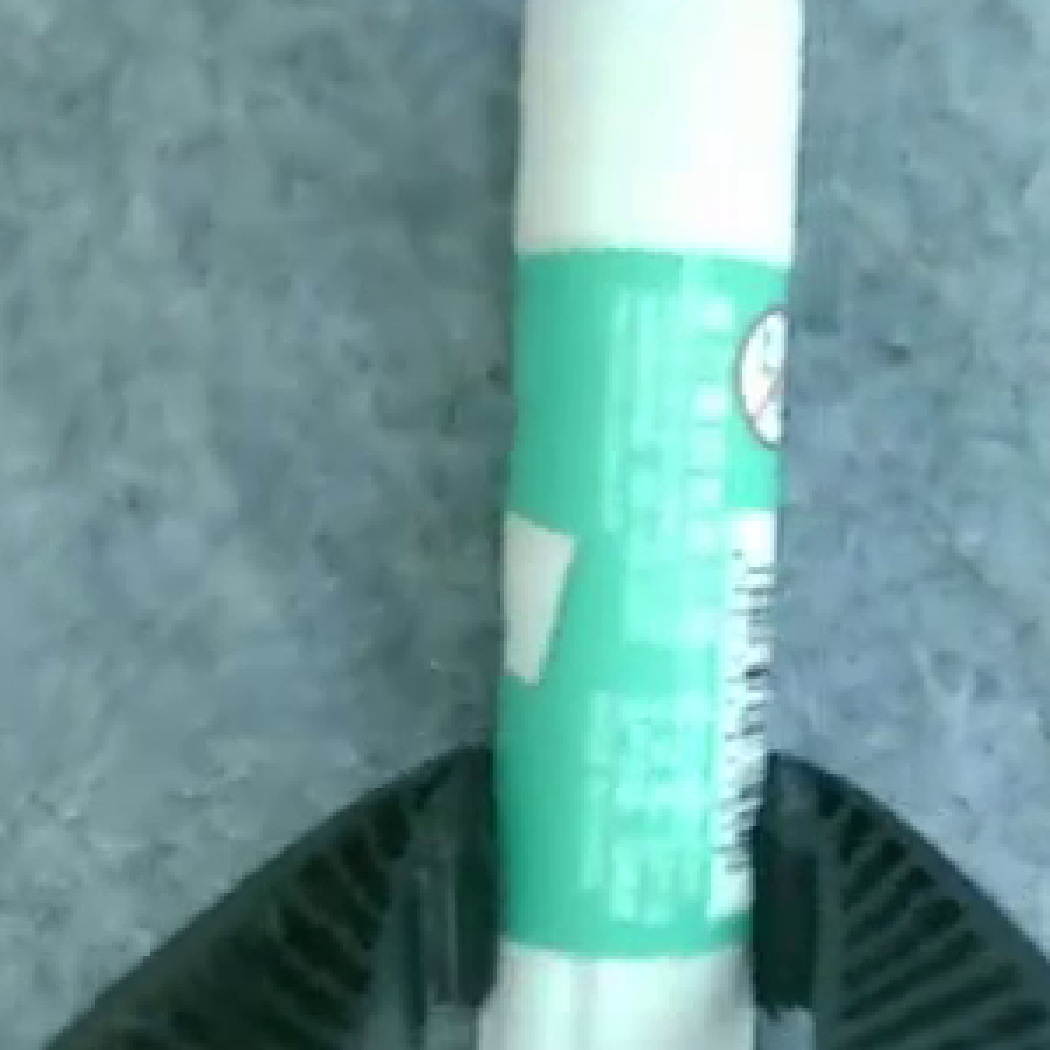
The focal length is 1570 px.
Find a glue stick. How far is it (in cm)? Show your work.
Pixel: (663, 26)
Edge pixels: (504, 520), (774, 533)
Size in pixels = sqrt((774 - 504)**2 + (533 - 520)**2) = 270 px
Physical size ~ 1.8 cm
Distance from the camera = focal length * physical size / size in pixels = 1570 * 1.8 / 270 = 10.5 cm
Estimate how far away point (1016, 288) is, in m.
0.121
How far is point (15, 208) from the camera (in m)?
0.131
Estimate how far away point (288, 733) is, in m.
0.128
